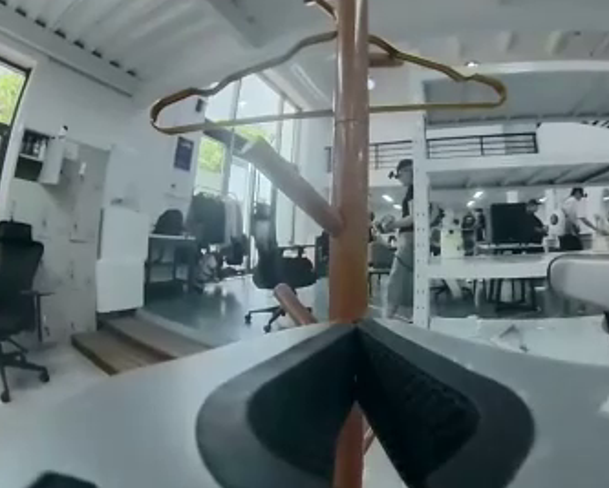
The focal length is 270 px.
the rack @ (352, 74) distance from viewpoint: 21.7 centimetres
